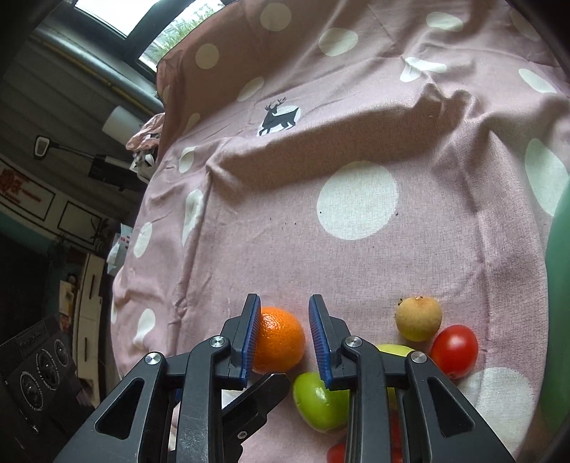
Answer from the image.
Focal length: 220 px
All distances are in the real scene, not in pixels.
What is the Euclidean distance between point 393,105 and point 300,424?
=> around 0.248 metres
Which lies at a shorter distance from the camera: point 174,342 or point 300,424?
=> point 300,424
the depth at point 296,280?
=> around 0.164 metres
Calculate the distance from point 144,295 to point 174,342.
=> around 0.159 metres
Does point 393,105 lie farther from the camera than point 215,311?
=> no
